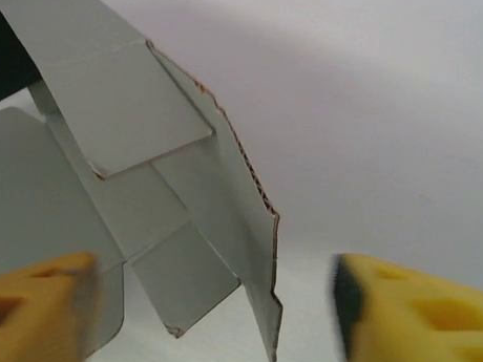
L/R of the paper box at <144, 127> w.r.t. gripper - left
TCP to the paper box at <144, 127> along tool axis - 2.5 inches
